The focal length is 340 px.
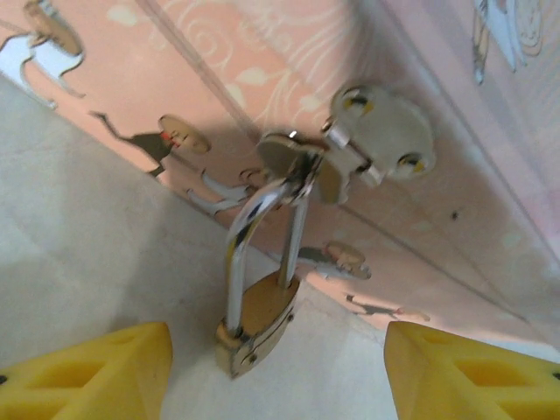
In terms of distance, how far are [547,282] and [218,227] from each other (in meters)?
0.095

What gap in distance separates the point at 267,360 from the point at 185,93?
9.6 centimetres

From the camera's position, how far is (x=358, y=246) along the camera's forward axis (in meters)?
0.099

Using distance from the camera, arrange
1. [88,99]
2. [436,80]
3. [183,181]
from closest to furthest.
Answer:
[436,80]
[88,99]
[183,181]

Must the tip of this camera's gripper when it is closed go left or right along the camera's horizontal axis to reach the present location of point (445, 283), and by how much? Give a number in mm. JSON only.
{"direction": "right", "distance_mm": 49}

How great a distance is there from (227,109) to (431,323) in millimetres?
117

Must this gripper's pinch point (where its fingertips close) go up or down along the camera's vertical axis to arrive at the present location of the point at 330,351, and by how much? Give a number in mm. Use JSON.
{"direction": "down", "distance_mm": 24}

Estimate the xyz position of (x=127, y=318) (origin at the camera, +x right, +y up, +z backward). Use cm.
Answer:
(-4.2, -3.1, -9.7)

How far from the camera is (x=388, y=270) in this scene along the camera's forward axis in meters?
0.106

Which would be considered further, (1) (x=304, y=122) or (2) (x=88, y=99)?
(2) (x=88, y=99)

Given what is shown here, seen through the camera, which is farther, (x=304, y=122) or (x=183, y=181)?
(x=183, y=181)

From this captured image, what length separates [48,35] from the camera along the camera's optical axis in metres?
0.068

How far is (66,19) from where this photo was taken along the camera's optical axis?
2.47 inches

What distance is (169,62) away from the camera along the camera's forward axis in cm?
6.2

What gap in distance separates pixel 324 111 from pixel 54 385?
7.5 centimetres

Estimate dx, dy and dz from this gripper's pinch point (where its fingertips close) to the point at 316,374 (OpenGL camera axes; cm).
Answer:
(1.6, -3.0, -4.4)

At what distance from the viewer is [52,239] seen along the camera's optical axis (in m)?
0.089

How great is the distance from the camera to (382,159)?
0.206 ft

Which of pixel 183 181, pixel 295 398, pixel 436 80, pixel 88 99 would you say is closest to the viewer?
pixel 436 80

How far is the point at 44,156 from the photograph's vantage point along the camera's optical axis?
0.299 feet

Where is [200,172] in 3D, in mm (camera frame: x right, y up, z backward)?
(-20, 11, -94)

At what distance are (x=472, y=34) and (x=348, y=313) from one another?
120 mm

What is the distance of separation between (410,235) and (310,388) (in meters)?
0.082

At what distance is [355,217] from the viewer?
0.086 m

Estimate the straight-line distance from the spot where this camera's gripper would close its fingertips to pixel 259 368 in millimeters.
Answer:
35

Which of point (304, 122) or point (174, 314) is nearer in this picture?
point (304, 122)

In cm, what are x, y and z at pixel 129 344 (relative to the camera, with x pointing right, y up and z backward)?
(-3.3, -3.0, -7.6)
